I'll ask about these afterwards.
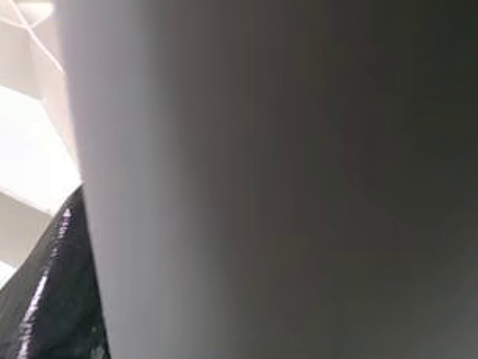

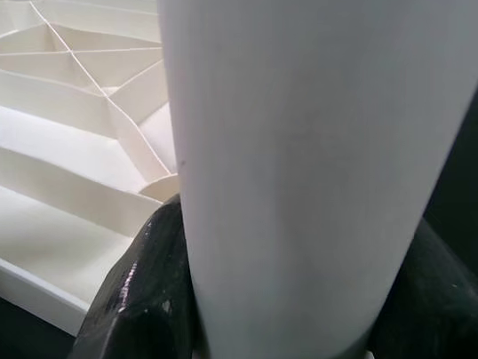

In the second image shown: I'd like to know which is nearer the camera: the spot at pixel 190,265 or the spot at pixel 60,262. The spot at pixel 190,265.
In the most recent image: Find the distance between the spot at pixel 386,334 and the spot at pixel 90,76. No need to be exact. 256 millimeters.
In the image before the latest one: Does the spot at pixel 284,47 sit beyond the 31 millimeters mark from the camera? Yes.
